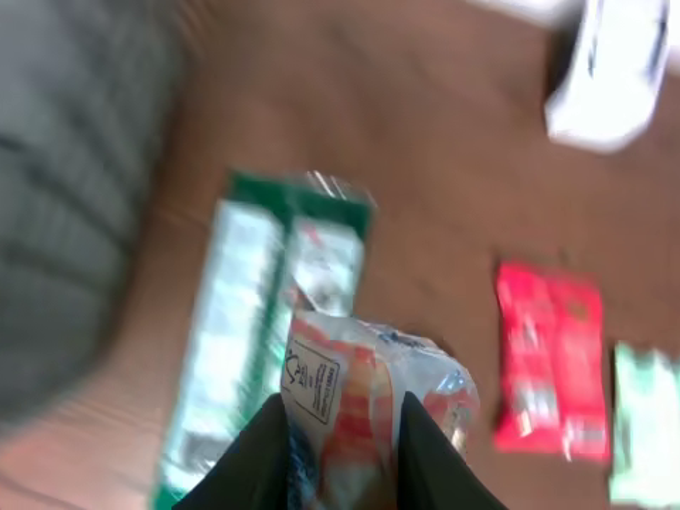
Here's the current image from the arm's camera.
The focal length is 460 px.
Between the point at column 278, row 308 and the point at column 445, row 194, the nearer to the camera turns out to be the point at column 278, row 308.
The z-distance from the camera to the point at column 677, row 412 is 43.1 cm.
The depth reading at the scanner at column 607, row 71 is 44.5 cm.
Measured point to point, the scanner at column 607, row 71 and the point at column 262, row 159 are 34.4 cm apart.
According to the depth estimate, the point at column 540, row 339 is 41.8 cm from the camera.
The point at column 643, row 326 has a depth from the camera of 47.3 cm.
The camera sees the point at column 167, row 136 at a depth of 43.7 cm.
